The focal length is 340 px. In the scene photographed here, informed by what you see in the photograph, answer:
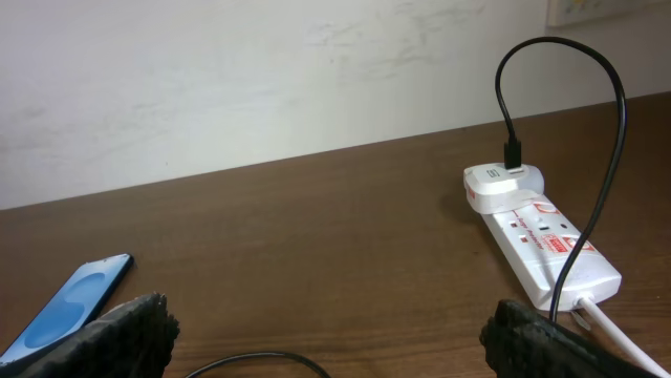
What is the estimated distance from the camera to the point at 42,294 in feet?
1.393

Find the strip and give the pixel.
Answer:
(547,240)

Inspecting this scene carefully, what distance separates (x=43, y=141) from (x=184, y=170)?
0.860 ft

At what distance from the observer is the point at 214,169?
2.167 feet

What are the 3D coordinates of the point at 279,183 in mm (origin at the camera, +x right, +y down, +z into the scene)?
(-87, -8, 562)

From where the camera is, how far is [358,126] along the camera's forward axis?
2.019ft

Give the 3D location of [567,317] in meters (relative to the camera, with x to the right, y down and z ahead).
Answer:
(0.183, 0.101, 0.261)

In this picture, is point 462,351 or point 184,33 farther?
point 184,33

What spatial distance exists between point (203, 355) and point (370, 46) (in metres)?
0.484

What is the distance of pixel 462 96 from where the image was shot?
0.586 metres

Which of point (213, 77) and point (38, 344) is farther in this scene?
point (213, 77)

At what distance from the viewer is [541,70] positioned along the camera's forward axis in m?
0.564

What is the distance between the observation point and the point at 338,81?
1.890ft

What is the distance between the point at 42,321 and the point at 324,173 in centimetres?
39.6

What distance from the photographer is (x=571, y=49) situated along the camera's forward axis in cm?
54.5

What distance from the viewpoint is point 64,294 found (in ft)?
1.307

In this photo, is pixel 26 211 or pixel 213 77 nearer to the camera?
pixel 213 77

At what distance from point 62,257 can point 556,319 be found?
616mm
